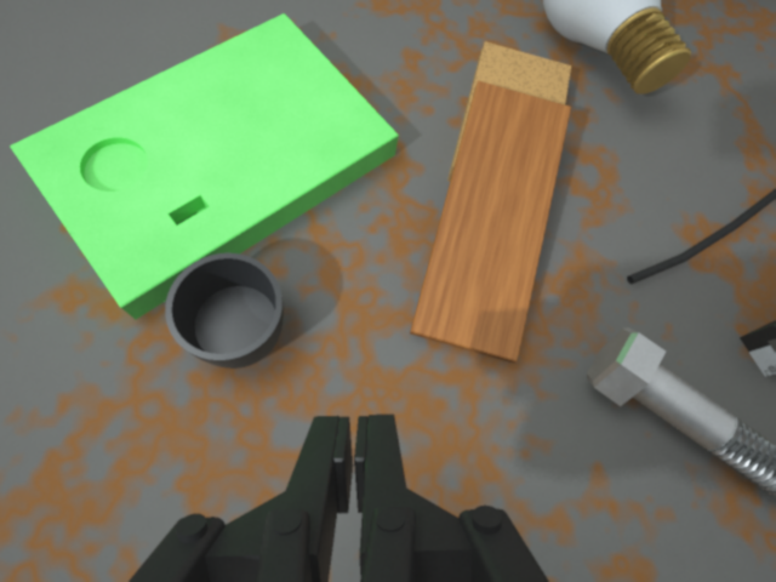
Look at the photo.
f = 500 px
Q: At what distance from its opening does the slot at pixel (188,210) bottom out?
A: 0.9cm
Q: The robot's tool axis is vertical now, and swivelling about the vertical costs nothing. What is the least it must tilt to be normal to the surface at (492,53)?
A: 0 deg
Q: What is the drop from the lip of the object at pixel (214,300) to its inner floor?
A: 2.2cm
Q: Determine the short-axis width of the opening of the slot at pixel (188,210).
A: 0.6cm
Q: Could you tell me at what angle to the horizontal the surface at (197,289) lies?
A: 84 deg
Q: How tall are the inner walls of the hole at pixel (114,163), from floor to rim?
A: 0.4cm
